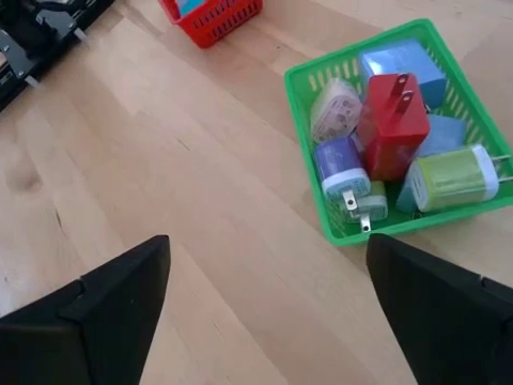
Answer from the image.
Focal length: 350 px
**what correction lines the end effector up with the red basket at (204, 32)? horizontal and vertical**
left 5 cm, then up 9 cm

**Shift the hand to face the green basket at (307, 78): how much over and up or down?**
right 4 cm, then up 4 cm

**From the gripper's perspective, how far above or below its aim is the red plug block?**
up 2 cm

**Distance the end effector must still advance to come level with the green basket at (307, 78)?**
20 cm

